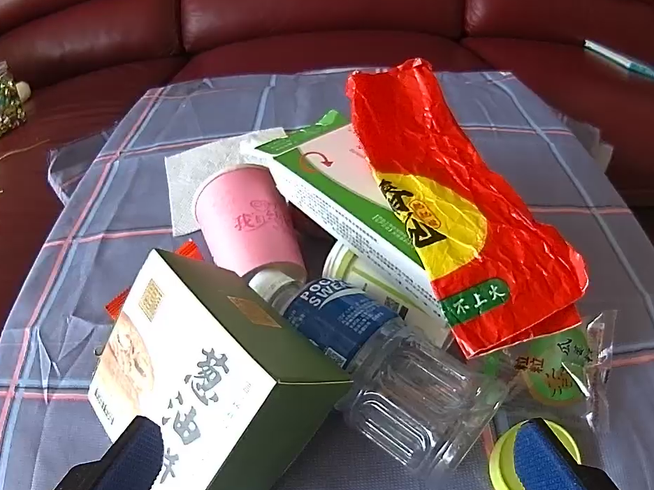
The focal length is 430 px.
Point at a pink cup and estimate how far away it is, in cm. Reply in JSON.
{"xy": [247, 225], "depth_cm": 26.8}
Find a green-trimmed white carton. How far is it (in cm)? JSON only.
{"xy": [342, 193], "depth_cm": 23.3}
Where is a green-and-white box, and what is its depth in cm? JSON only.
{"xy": [216, 389], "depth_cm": 15.9}
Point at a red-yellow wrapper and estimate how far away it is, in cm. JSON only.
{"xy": [453, 200], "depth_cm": 21.8}
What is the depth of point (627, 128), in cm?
61.1
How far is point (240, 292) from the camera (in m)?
0.21
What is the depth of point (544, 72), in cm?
74.2
